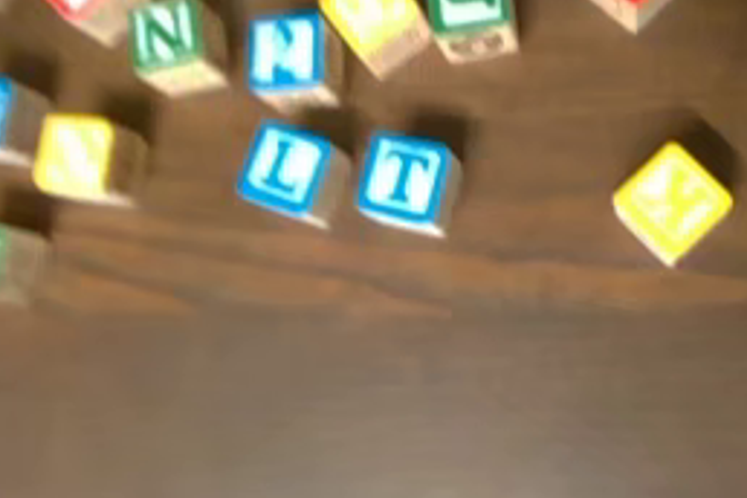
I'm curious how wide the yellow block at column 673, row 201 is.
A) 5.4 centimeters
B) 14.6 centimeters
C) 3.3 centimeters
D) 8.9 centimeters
C
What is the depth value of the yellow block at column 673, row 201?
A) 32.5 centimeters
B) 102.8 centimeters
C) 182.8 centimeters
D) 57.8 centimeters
A
